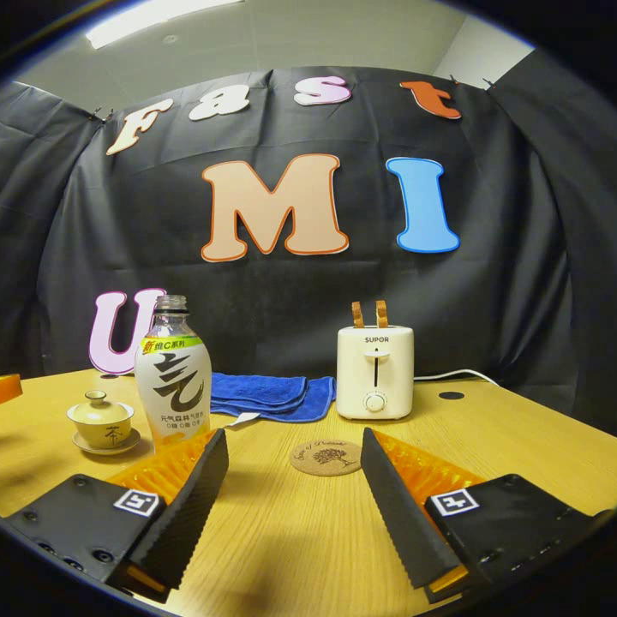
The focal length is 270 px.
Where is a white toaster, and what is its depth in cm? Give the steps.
Position in the image: (375, 371)
Edges: (336, 372), (413, 373)
Apparent size = √((413 − 336)² + (373 − 372)²) = 77 px
Physical size ≈ 11.9 cm
Distance from the camera = focal length × physical size / apparent size = 270 × 11.9 / 77 = 41.7 cm
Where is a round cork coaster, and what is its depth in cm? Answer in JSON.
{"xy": [326, 457], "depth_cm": 28.4}
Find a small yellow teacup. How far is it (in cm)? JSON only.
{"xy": [101, 422], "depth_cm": 21.7}
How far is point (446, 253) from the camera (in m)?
0.581
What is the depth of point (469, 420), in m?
0.345
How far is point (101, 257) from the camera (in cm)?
72.2
